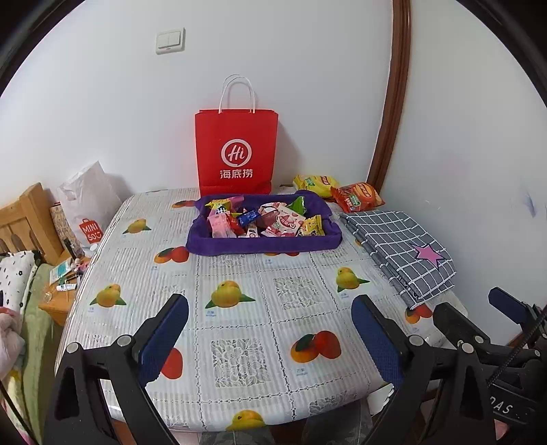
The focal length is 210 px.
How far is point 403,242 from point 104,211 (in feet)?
3.026

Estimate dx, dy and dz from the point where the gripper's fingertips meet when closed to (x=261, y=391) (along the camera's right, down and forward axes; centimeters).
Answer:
(-1.1, 17.4, 10.1)

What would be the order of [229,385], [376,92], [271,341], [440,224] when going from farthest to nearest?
[376,92]
[440,224]
[271,341]
[229,385]

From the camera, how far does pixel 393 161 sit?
71.4 cm

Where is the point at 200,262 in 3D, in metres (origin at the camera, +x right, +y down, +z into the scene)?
(-0.147, 0.051, 0.422)

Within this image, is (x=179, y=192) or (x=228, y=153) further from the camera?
(x=179, y=192)

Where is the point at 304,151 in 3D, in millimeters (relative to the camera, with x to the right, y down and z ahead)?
(125, -314, 714)

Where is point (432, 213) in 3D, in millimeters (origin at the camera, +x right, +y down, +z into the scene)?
(556, -85, 558)

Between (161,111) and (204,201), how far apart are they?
338 mm

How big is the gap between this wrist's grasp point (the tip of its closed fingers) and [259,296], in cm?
24.9

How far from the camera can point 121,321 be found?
0.919 feet

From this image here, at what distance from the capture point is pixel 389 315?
34.0 centimetres

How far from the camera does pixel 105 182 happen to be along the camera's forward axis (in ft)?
1.712

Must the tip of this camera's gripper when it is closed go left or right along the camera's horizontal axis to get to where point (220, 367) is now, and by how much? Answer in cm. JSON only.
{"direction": "left", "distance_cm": 7.0}

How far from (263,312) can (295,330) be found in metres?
0.062

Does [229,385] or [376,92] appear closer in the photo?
[229,385]

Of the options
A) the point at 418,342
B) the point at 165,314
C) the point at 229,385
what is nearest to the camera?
the point at 418,342

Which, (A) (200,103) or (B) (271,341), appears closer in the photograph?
(B) (271,341)

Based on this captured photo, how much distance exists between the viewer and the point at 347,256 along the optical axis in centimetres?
47.3

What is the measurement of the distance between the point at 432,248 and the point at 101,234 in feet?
3.462

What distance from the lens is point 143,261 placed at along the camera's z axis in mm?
403

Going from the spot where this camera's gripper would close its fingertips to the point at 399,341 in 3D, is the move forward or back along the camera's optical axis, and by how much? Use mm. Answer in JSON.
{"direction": "back", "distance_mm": 64}

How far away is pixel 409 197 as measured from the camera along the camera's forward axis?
2.165 feet

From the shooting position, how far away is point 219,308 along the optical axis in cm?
33.7

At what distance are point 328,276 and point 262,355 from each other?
8.49 inches

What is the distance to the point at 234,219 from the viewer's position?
47.2 centimetres

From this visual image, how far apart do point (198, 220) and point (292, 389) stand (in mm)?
379
